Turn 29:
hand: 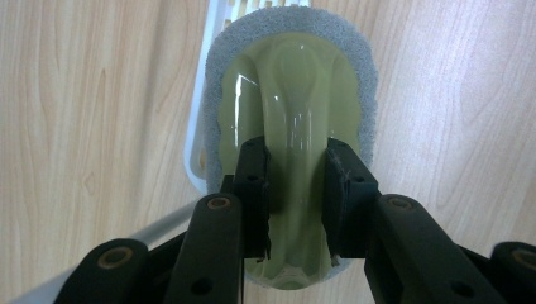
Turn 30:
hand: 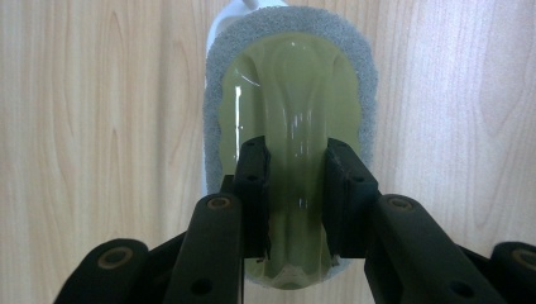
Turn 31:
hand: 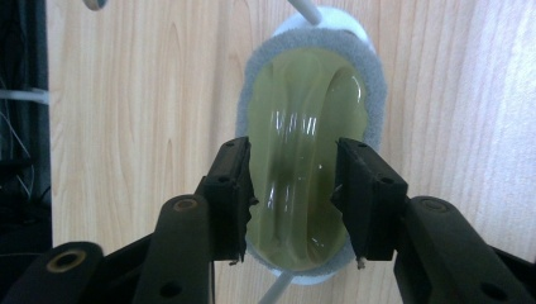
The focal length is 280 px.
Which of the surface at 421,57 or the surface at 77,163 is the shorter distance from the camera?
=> The surface at 421,57.
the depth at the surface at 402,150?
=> Roughly 16.7 cm.
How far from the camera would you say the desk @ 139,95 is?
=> Roughly 25.3 cm.
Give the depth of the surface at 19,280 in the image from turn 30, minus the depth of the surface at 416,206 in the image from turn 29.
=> 21.1 cm.
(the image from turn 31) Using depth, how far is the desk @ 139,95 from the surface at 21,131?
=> Roughly 148.4 cm.
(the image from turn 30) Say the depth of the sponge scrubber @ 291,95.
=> Roughly 9.4 cm.
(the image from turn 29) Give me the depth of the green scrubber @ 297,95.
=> Roughly 9.3 cm.
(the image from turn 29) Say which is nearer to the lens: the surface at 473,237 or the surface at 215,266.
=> The surface at 215,266.
